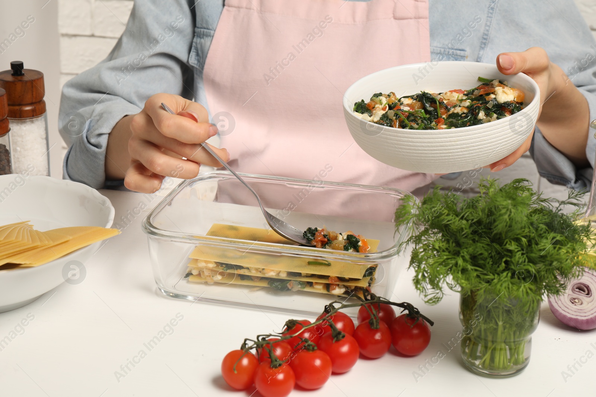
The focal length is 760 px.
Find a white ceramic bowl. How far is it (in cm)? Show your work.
Position in the image: (447, 140)
Endpoints: (345, 117), (535, 120)
Span in pixels = sqrt((535 - 345)**2 + (120 - 117)**2) = 190 px
Actual span ~ 15.1 cm
Depth = focal length * actual span / span in pixels = 760 * 15.1 / 190 = 60.4 cm
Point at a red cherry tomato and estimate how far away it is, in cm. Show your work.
Position in the image: (311, 368)
Endpoints: (292, 358), (328, 378)
Span in pixels = sqrt((328 - 292)**2 + (378 - 358)**2) = 41 px
Actual span ~ 3.0 cm
Depth = focal length * actual span / span in pixels = 760 * 3.0 / 41 = 55.6 cm
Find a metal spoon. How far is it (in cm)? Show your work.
Position in the image: (269, 217)
Endpoints: (162, 103), (302, 245)
Span in pixels = sqrt((302 - 162)**2 + (245 - 103)**2) = 199 px
Actual span ~ 18.8 cm
Depth = focal length * actual span / span in pixels = 760 * 18.8 / 199 = 71.8 cm
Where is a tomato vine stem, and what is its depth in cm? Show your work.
Position in the image: (326, 317)
Endpoints: (243, 349), (412, 304)
Span in pixels = sqrt((412 - 243)**2 + (349 - 304)**2) = 175 px
Actual span ~ 13.4 cm
Depth = focal length * actual span / span in pixels = 760 * 13.4 / 175 = 58.2 cm
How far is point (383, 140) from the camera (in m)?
0.597
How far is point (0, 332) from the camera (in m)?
0.620
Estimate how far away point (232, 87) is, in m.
0.916
